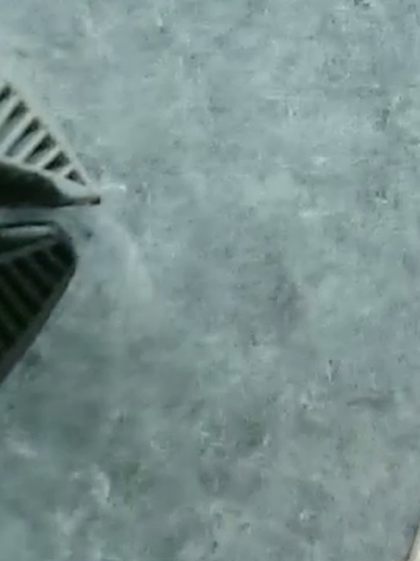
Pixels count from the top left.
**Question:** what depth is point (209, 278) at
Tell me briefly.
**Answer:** Point (209, 278) sits 17 centimetres from the camera.

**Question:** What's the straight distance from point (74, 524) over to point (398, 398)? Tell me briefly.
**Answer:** The real-world distance between point (74, 524) and point (398, 398) is approximately 9 centimetres.

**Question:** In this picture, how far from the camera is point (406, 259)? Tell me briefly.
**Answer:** The range from the camera to point (406, 259) is 19 centimetres.

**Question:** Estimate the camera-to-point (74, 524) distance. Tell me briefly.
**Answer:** Measured from the camera, point (74, 524) is 16 centimetres away.

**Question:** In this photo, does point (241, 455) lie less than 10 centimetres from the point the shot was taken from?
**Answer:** No

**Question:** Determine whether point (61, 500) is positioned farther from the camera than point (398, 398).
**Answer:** No

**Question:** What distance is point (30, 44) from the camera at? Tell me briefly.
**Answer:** The estimated depth of point (30, 44) from the camera is 15 centimetres.

